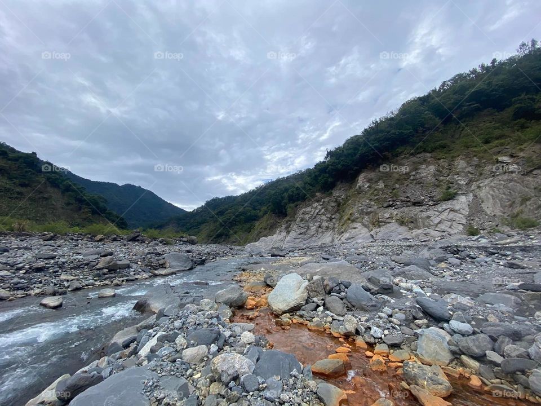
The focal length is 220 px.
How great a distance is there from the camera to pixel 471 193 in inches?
766

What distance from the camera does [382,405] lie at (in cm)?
286

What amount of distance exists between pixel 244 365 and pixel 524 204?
22443mm

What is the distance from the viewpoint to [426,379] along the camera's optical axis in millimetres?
3227

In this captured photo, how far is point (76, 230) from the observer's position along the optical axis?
27.8 metres

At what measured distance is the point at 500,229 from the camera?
51.8 ft

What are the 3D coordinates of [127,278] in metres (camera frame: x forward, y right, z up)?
(11.47, -7.33, -3.89)

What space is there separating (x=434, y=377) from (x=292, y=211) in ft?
127

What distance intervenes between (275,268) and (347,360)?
10.1 meters

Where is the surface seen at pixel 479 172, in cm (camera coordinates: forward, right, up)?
(2008, 1880, 276)

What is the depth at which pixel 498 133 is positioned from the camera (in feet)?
70.1

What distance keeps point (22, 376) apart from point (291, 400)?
4.99m

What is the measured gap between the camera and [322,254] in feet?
61.9

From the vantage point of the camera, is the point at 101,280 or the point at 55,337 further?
the point at 101,280

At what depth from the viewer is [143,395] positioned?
2859 mm

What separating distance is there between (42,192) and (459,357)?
2188 inches

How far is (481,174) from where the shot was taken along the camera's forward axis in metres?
19.8

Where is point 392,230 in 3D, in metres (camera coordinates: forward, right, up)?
(22.08, 12.04, -2.75)

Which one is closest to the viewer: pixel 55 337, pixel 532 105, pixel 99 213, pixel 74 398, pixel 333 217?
pixel 74 398

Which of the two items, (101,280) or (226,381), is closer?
(226,381)

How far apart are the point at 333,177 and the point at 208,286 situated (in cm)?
3057

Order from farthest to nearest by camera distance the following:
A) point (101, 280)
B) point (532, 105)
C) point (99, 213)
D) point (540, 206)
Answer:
point (99, 213) > point (532, 105) > point (540, 206) > point (101, 280)

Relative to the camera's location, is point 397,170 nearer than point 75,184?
Yes
